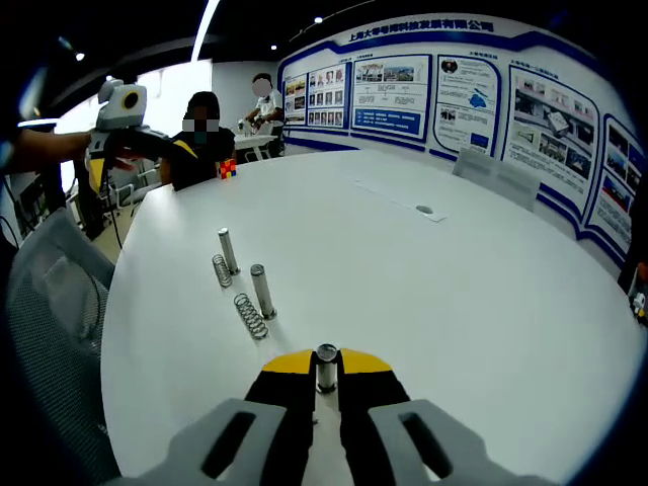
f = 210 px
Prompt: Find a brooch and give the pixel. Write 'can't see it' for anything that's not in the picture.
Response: can't see it

